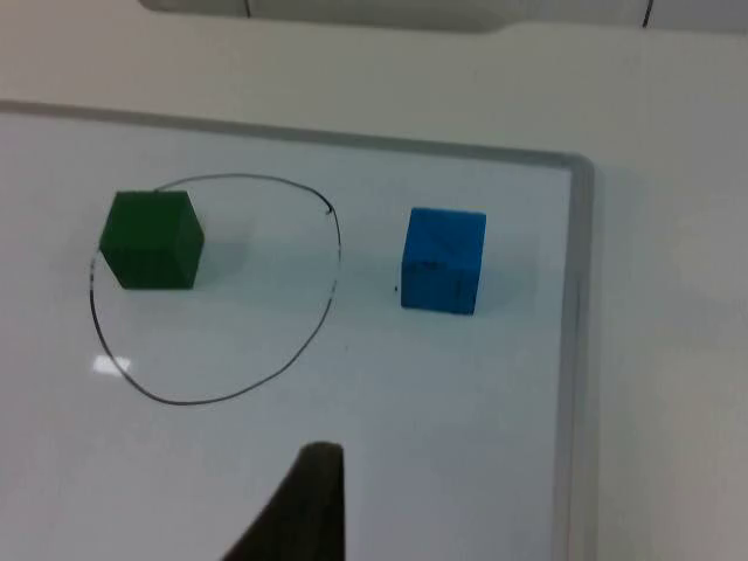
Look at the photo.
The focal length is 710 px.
Can you tell whether the blue cube at x=443, y=261 is broader than 90 mm?
Answer:
No
Find the real distance, not the image one, between the green cube at x=152, y=239 and the blue cube at x=443, y=261. Give it in mm.
Answer:
185 mm
